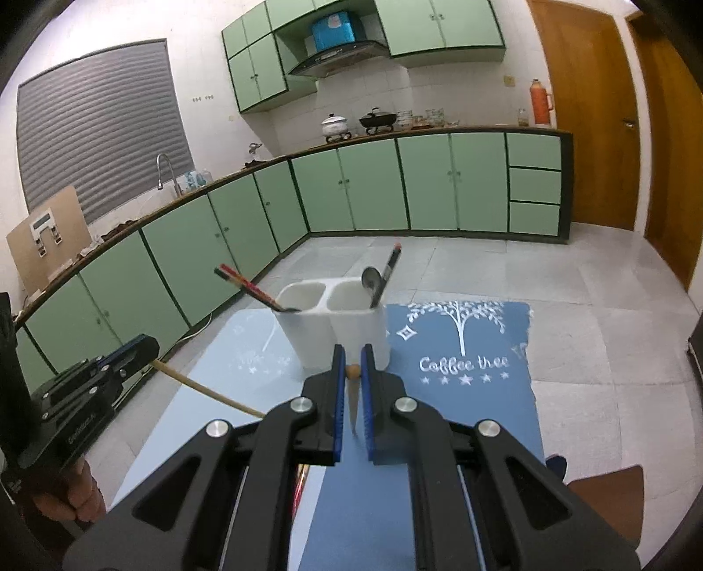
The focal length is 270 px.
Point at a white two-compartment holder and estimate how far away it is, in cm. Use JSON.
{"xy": [335, 314], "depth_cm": 32.5}
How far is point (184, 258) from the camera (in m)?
1.36
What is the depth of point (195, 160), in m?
1.79
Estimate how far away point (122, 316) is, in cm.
104.5
